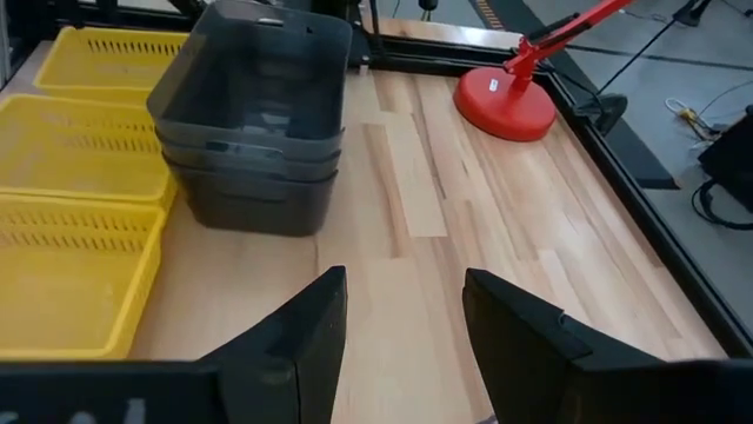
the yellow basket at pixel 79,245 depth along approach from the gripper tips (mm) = 186
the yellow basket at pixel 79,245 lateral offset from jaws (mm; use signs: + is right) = -253
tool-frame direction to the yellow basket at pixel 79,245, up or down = down
